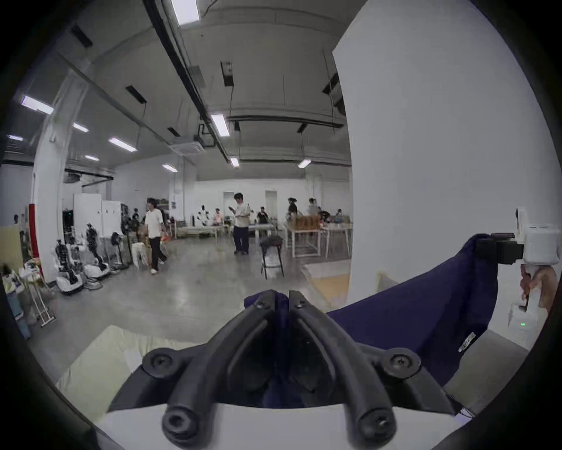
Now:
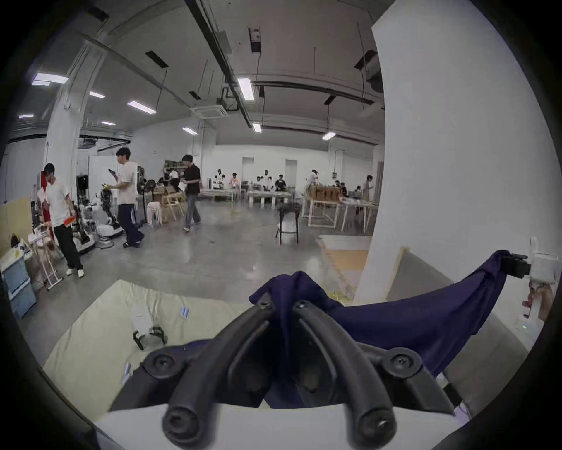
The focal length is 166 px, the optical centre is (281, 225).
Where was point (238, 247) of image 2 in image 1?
[224, 285]
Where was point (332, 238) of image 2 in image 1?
[317, 267]
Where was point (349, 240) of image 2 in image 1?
[334, 266]
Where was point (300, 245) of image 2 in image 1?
[286, 277]
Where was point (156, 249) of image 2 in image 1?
[144, 291]
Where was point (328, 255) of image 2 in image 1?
[314, 284]
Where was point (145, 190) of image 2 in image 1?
[129, 230]
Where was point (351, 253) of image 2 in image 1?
[337, 279]
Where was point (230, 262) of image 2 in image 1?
[218, 302]
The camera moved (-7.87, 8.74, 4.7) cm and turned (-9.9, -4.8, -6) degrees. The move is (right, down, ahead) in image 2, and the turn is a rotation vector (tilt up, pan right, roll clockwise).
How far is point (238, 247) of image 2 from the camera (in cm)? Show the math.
Same point in image 1: (224, 285)
Lens distortion: small
Without the rotation = (224, 285) rotated by (9.9, 4.8, 6) degrees = (237, 248)
Parallax in x = 237 − 238 = -1 px, too small to triangulate
Depth by eye ≈ 280.8 cm
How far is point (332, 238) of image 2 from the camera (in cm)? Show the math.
Same point in image 1: (317, 267)
Lens distortion: small
Without the rotation = (317, 267) rotated by (9.9, 4.8, 6) degrees = (327, 242)
Parallax in x = 327 − 332 = -5 px, too small to triangulate
Depth by eye ≈ 337.7 cm
